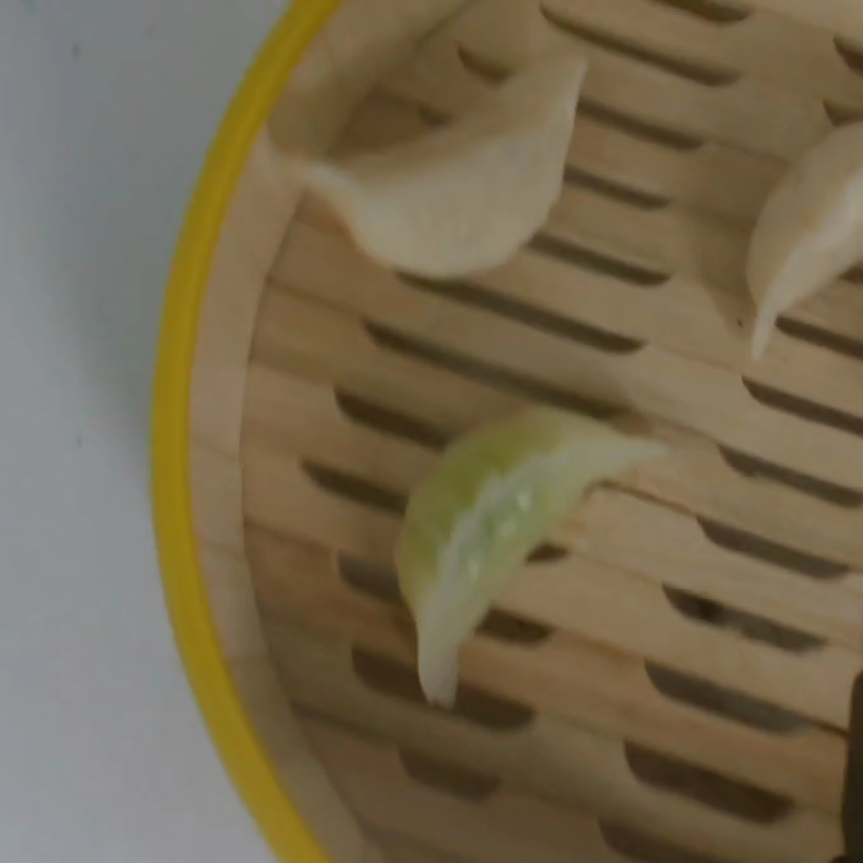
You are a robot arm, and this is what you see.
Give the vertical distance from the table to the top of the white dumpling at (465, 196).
4.0 cm
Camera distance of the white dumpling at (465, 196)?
23.1 cm
